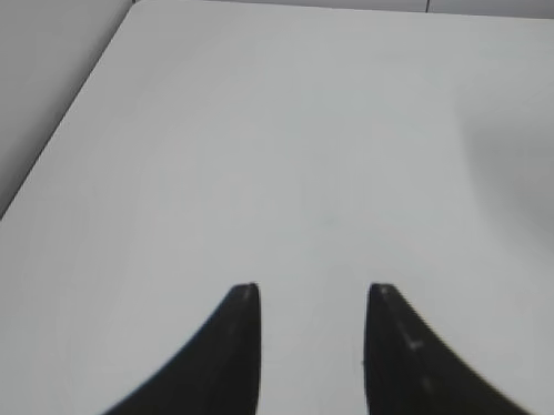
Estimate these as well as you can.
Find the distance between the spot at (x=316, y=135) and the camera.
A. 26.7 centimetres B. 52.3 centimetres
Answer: B
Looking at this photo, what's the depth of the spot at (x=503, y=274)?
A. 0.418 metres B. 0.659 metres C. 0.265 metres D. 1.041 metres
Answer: A
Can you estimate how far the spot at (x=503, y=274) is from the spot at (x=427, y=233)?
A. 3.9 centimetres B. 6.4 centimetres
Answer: B
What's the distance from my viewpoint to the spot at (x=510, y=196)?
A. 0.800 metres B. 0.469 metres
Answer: B
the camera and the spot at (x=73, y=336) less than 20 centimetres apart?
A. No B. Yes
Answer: A
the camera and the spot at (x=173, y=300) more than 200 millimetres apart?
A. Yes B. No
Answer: A
